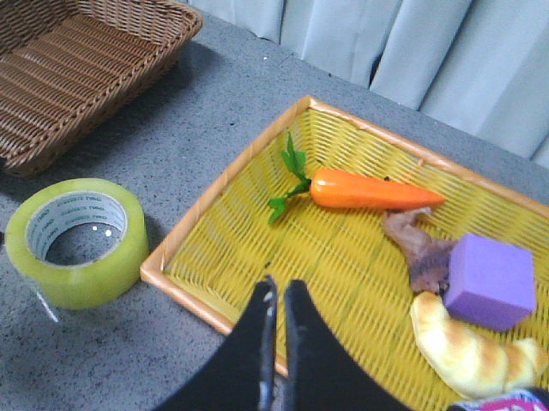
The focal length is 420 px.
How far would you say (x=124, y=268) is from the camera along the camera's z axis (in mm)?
361

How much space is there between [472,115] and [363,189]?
0.250 metres

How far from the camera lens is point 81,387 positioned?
331 mm

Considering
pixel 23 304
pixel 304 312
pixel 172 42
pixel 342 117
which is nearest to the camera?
pixel 304 312

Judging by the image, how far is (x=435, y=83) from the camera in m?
0.591

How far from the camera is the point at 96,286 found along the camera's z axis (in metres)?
0.350

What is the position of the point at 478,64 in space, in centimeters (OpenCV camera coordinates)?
(25.7, -17.0, 54.3)

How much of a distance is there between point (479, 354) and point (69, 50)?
59.3cm

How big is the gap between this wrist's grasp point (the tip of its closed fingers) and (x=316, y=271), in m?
0.303

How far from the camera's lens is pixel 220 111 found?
0.555 m

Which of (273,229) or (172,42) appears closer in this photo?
(273,229)

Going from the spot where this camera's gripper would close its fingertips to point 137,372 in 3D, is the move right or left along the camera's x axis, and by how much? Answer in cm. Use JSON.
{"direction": "left", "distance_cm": 11.4}

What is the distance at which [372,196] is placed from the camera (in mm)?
439

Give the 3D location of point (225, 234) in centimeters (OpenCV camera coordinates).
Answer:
(-5.0, 3.6, 40.2)

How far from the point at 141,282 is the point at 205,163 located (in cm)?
16.2

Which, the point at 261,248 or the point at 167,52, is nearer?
the point at 261,248

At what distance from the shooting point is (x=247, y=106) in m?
0.568

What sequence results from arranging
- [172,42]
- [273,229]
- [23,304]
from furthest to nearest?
[172,42] → [273,229] → [23,304]

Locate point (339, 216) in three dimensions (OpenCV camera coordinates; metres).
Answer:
(0.067, 0.022, 0.461)

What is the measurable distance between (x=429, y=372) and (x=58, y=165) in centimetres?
42.6

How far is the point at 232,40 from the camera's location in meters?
0.663

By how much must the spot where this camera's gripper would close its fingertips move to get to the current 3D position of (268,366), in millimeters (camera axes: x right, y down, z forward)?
(-2, -2, -42)

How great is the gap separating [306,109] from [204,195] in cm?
17.7

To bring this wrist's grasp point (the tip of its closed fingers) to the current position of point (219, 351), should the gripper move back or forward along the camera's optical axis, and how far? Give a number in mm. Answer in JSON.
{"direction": "back", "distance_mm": 38}

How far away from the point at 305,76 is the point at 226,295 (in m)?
0.377

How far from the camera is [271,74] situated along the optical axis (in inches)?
24.39

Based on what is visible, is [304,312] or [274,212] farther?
[274,212]
